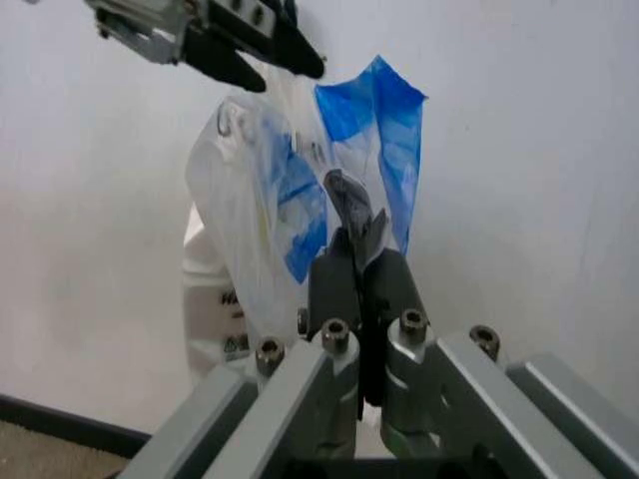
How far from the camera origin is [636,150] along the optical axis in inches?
14.45

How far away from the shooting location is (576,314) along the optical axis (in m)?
0.410

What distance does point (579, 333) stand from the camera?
41.2 cm

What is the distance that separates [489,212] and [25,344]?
2.969 feet

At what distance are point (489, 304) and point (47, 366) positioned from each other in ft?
2.784

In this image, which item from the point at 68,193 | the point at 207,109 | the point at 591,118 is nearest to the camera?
the point at 591,118

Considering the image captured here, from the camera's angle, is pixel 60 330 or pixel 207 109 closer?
pixel 207 109

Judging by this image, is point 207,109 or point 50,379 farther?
point 50,379

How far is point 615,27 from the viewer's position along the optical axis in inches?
13.92

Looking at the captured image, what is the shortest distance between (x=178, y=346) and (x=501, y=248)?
52.9 cm

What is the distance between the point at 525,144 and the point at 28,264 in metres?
0.875

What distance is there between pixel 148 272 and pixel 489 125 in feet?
1.826

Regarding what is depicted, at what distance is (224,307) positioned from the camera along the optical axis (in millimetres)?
479

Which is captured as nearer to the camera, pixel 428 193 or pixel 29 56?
pixel 428 193

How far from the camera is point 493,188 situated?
0.410m

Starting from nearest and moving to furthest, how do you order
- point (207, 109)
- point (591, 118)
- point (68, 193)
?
1. point (591, 118)
2. point (207, 109)
3. point (68, 193)

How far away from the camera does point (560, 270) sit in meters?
0.406

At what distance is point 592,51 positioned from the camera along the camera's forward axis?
362 mm

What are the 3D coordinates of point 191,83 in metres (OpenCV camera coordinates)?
(-0.188, -0.178, 0.486)

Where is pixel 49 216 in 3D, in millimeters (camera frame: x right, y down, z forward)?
(-502, -35, 604)

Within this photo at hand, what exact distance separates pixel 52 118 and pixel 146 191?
0.207m

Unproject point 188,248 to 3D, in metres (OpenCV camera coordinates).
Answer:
(-0.186, 0.009, 0.471)

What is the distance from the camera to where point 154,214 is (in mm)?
542
